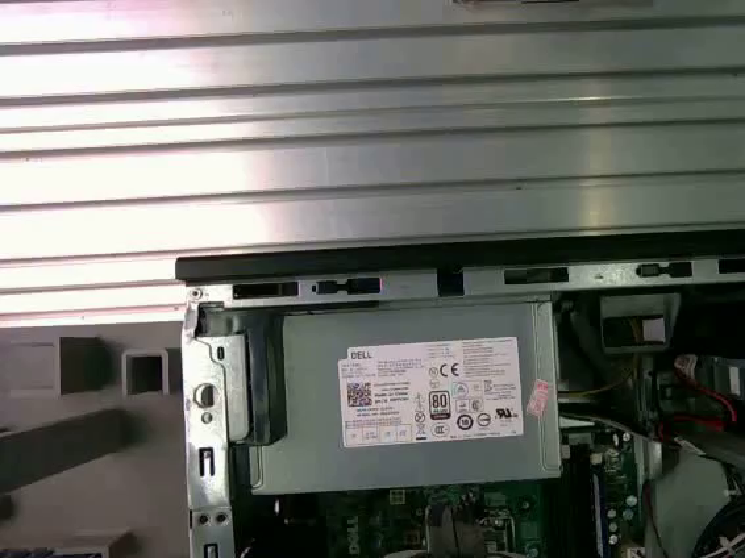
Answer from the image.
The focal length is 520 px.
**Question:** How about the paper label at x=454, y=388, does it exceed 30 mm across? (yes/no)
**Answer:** yes

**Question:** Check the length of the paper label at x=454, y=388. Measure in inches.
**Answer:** about 3.0 in

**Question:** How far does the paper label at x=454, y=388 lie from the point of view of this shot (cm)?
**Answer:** about 22.4 cm

